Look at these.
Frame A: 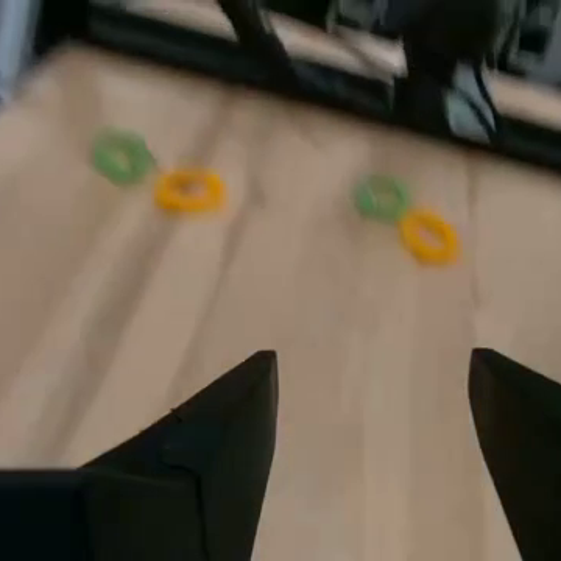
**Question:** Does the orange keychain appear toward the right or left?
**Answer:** left

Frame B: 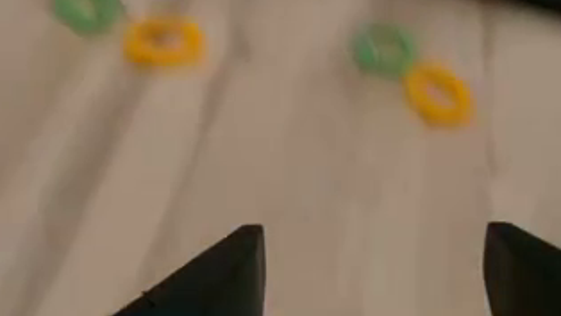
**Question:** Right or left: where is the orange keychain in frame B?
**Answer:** left

